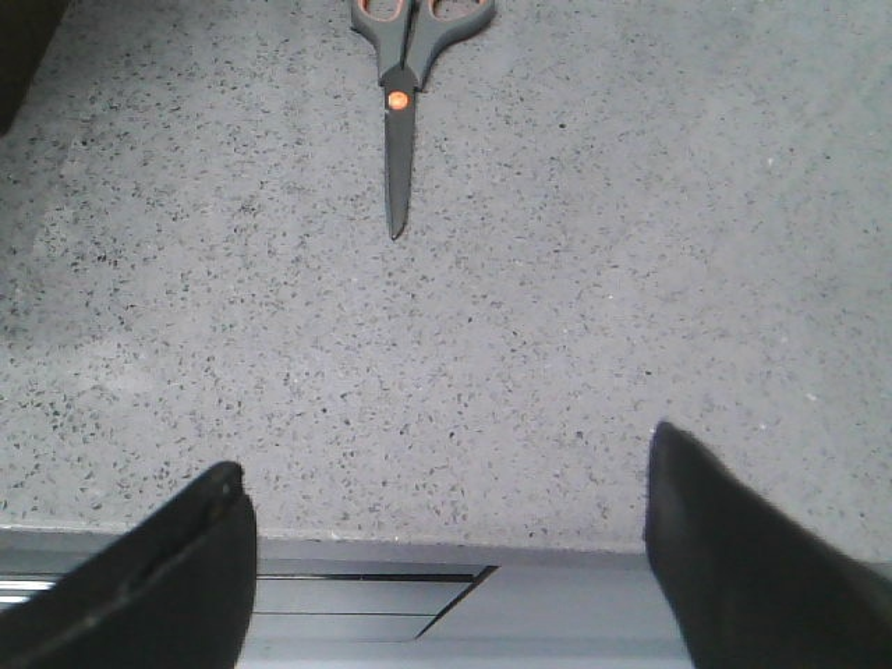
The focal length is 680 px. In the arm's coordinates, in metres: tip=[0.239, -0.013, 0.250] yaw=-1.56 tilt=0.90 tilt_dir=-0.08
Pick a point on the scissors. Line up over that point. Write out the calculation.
Scissors: at (410, 38)
Spot straight below the gripper: (415, 623)
Offset right in the image ≈ -0.005 m
Offset up in the image ≈ 0.293 m
Image right, in the arm's axes = (cos(yaw), sin(yaw)) = (cos(-1.56), sin(-1.56)) = (0.011, -1.000)
Image up, in the arm's axes = (-sin(yaw), cos(yaw)) = (1.000, 0.011)
Move = offset right × image right + offset up × image up = -0.005 × (0.011, -1.000) + 0.293 × (1.000, 0.011) = (0.293, 0.008) m
New position = tip + move = (0.239, -0.013) + (0.293, 0.008) = (0.532, -0.005) m
Length of the move = √(0.293² + 0.008²) = 0.293 m
Lined up before moving (within 0.02 m)? 0.293 ≥ 0.02, so no
